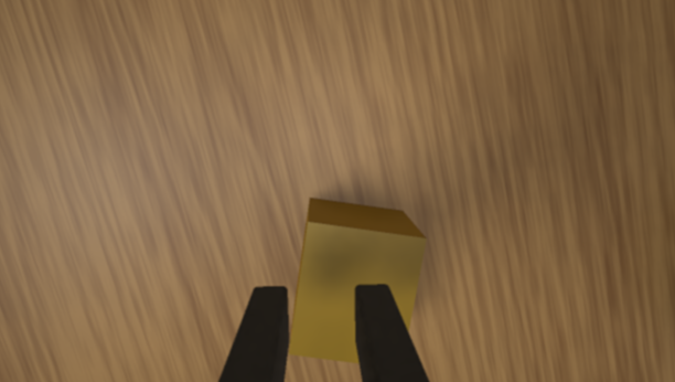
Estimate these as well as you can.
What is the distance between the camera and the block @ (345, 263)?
It's roughly 18.6 centimeters from the lens.
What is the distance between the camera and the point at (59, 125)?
It's roughly 21.9 centimeters from the lens.
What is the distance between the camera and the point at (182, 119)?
It's roughly 22.2 centimeters from the lens.
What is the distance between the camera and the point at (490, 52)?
It's roughly 22.4 centimeters from the lens.
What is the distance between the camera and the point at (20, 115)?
It's roughly 21.8 centimeters from the lens.
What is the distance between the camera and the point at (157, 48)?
It's roughly 21.5 centimeters from the lens.
